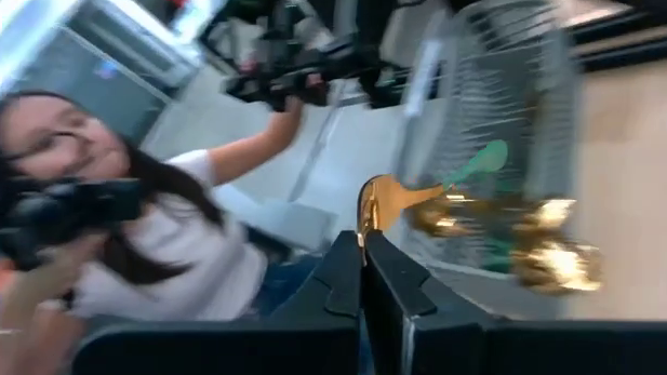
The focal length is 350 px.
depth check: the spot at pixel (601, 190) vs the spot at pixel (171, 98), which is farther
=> spot at pixel (171, 98)
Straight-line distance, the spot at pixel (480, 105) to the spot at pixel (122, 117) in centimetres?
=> 419.1
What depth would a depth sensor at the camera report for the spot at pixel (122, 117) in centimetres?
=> 371.7
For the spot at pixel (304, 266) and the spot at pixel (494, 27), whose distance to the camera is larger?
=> spot at pixel (304, 266)
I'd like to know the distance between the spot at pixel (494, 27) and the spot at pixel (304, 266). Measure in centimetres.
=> 60.2
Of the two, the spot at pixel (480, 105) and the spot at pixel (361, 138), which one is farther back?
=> spot at pixel (361, 138)
